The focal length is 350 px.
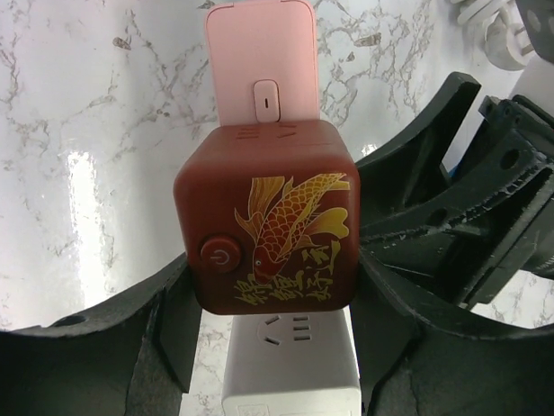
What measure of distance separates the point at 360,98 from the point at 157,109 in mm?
156

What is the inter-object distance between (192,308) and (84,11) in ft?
0.647

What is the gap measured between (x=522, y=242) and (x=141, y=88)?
0.223m

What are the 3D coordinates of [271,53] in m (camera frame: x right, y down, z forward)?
(-0.002, -0.060, 0.137)

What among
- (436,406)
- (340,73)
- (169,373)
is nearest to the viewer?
(436,406)

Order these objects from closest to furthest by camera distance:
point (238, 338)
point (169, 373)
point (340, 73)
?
point (169, 373)
point (238, 338)
point (340, 73)

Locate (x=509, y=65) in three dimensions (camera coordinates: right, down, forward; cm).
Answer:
(18.1, -11.1, 27.0)

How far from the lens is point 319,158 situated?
0.331 feet

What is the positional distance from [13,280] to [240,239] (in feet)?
0.628

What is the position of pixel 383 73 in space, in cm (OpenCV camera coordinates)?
(8.7, -11.0, 28.7)

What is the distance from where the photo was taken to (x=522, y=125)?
0.457 feet

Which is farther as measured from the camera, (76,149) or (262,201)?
(76,149)

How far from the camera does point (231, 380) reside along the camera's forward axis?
14.6 cm

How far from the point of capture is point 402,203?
0.700 feet

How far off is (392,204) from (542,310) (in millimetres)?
341

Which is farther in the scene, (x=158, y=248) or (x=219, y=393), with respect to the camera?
(x=219, y=393)

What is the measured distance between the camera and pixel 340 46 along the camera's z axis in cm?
27.0

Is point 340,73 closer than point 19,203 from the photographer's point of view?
No

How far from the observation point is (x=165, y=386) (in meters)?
0.088

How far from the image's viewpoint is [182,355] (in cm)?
10.2

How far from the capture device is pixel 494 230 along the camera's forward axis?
5.21 inches

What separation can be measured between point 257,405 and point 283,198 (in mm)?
94

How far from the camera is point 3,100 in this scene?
0.661ft
